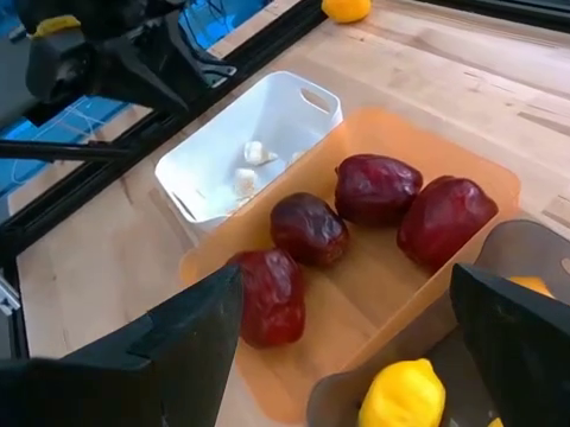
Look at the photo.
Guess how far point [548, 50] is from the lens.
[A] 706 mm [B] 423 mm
B
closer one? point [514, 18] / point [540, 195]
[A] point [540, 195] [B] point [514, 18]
A
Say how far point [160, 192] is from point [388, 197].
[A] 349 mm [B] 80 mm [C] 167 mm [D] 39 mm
A
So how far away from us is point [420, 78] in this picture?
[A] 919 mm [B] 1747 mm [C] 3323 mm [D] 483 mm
D
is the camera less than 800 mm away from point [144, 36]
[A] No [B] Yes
B
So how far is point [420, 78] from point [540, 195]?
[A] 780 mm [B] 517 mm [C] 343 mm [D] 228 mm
D
